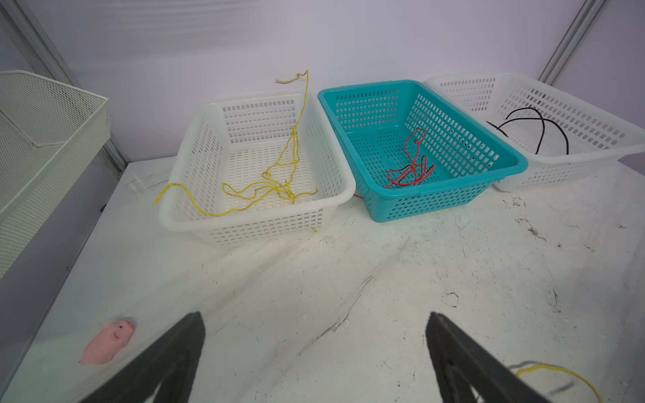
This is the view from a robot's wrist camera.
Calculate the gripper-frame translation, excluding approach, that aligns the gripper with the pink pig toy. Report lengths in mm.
Left by 240 mm, down by 173 mm
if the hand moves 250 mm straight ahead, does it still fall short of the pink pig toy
No
